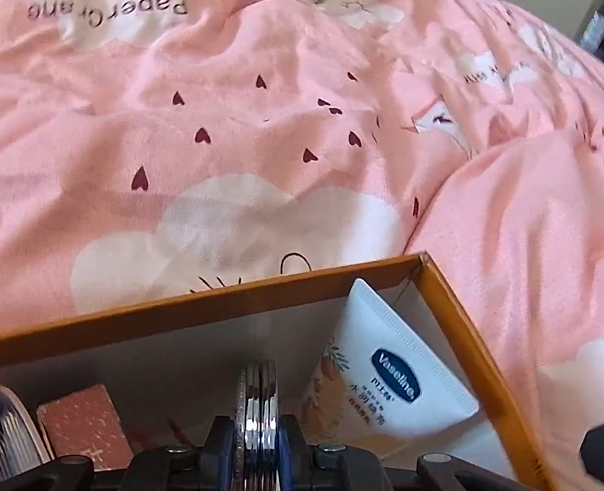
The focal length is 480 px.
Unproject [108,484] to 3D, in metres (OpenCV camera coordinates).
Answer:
(-0.038, 0.047, 0.082)

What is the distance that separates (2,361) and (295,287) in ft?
0.299

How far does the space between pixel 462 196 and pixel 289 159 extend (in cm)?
13.0

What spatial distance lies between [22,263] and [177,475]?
0.183 metres

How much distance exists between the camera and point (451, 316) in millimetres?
166

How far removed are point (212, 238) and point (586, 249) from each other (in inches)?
9.64

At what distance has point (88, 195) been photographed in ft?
0.827

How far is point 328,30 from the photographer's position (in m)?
0.522

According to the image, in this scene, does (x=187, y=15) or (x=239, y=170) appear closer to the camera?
(x=239, y=170)

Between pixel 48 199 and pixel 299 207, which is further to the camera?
pixel 299 207

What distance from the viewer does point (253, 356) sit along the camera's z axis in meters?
0.171

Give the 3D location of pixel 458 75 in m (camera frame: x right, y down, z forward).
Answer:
(0.206, -0.226, 0.584)

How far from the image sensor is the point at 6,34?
37.6 cm

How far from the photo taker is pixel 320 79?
0.440 metres

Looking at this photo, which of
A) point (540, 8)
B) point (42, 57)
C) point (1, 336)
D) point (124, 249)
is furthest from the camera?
point (540, 8)

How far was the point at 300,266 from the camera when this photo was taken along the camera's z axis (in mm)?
305

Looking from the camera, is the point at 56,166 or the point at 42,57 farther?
the point at 42,57

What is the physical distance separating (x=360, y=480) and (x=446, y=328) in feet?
0.308

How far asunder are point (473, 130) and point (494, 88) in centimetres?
17.7

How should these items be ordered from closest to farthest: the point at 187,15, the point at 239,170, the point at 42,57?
the point at 239,170
the point at 42,57
the point at 187,15

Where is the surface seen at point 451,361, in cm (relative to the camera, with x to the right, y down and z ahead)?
(5.5, 4.1, 16.7)

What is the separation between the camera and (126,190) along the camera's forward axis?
26.4 centimetres

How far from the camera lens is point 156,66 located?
0.401m
